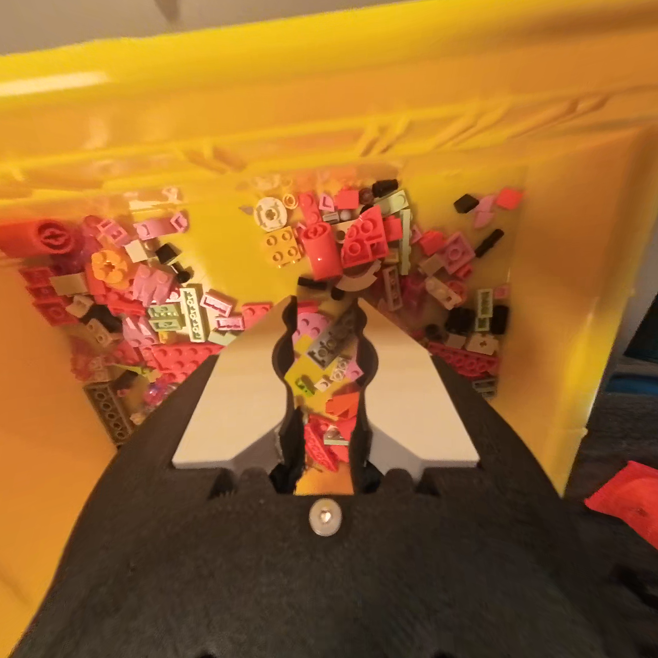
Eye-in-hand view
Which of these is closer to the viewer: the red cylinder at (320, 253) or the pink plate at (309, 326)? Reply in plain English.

The red cylinder is in front.

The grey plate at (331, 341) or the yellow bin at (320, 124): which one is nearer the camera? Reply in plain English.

Looks like the yellow bin.

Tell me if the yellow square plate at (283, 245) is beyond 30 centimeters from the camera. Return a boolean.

false

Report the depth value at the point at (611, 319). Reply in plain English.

11.3 centimeters from the camera.

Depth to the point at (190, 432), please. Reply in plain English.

It's 6.9 centimeters away.

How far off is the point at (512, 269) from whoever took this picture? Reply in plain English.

Depth: 15.1 centimeters.

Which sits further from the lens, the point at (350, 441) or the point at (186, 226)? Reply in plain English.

That's the point at (350, 441).

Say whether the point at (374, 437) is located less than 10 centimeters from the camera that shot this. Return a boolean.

true

